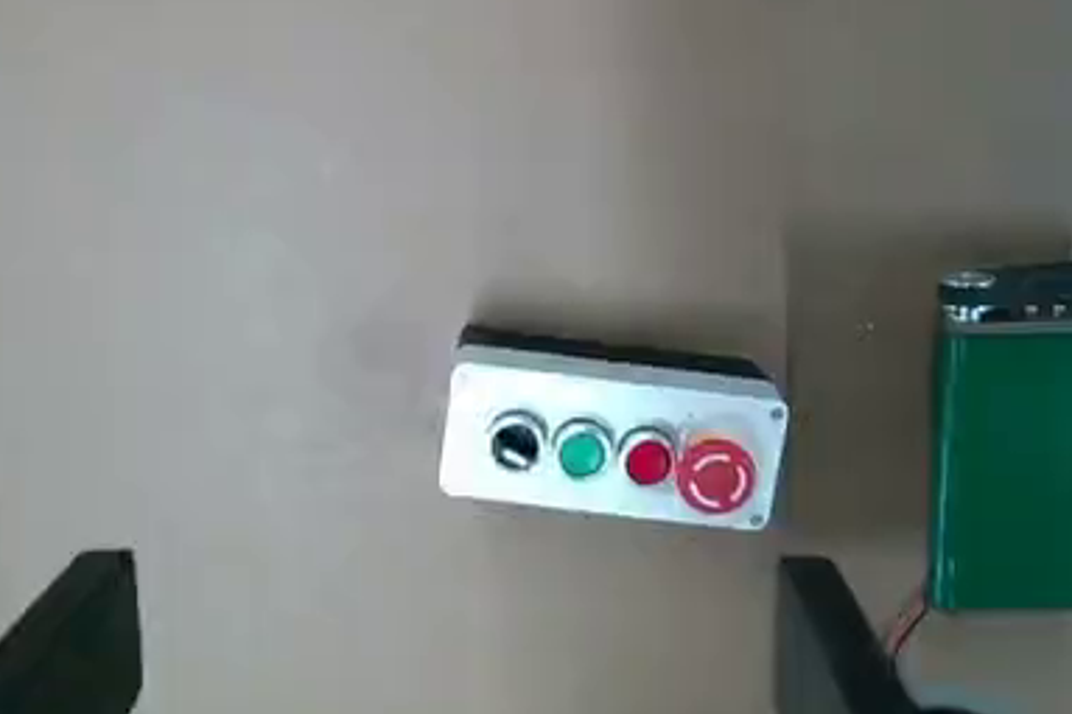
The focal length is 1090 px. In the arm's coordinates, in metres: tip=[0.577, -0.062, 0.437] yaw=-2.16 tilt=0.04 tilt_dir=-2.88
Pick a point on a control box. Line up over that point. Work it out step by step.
Control box: pixel (569, 427)
Where the gripper would land: (495, 189)
Gap right in the picture: about 0.036 m
Gap up in the picture: about -0.110 m
Picture right, in the arm's axes = (cos(yaw), sin(yaw)) = (cos(-2.16), sin(-2.16)) = (-0.556, -0.831)
Picture up, in the arm's axes = (-sin(yaw), cos(yaw)) = (0.831, -0.556)
Move = gap right * picture right + gap up * picture up = 0.036 * (-0.556, -0.831) + (-0.110) * (0.831, -0.556) = (-0.111, 0.031) m
Target = tip + move = (0.577, -0.062) + (-0.111, 0.031) = (0.466, -0.031) m
Distance to move = sqrt((-0.111)^2 + 0.031^2) = 0.115 m
Lined up to begin with (within 0.02 m)? 0.115 >= 0.02, so no
